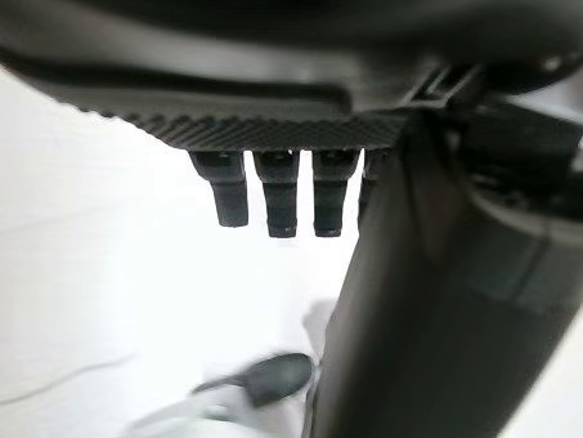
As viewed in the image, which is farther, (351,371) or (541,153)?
(351,371)

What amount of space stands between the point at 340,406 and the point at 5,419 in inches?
24.97

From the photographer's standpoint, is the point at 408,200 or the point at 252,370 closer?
the point at 408,200

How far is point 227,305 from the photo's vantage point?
59.5cm

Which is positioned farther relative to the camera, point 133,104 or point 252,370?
point 252,370

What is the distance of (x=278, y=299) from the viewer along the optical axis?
1.986 feet

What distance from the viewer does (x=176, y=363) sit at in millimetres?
558

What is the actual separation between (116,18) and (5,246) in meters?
0.673

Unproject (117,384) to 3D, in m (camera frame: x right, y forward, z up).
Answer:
(-0.243, 0.543, -0.233)

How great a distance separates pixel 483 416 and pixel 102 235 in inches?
24.84

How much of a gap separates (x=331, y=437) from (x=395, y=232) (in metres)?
0.054

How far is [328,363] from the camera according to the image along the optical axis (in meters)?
0.083

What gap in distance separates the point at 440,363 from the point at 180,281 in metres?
0.576

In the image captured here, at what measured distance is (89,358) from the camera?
55.2cm

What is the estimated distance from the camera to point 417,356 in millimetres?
62

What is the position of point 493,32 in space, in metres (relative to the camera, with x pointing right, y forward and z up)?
(0.023, 0.046, 0.021)

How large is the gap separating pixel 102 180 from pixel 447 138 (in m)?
0.665

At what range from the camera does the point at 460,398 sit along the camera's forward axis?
6.5cm

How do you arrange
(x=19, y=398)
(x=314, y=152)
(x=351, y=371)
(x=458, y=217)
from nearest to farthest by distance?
(x=458, y=217) → (x=351, y=371) → (x=314, y=152) → (x=19, y=398)

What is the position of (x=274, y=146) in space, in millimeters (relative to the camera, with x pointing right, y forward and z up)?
(-3, 83, 15)

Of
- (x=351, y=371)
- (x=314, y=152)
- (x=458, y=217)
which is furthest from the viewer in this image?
(x=314, y=152)

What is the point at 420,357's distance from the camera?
6.2 cm

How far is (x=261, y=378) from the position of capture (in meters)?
0.563
